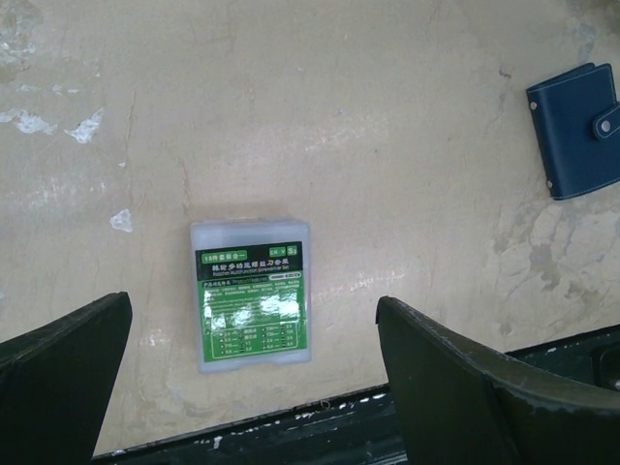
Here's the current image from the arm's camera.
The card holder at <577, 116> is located 37 centimeters from the end effector's fingertips.
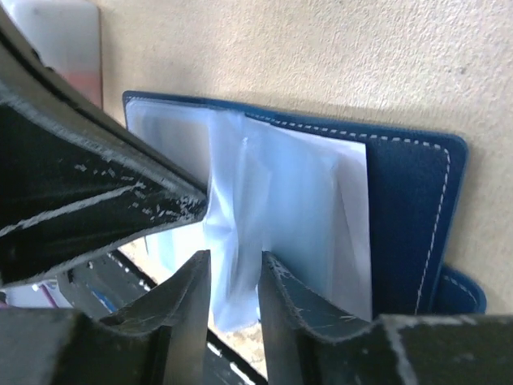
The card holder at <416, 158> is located 8 centimeters from the end effector's fingertips.
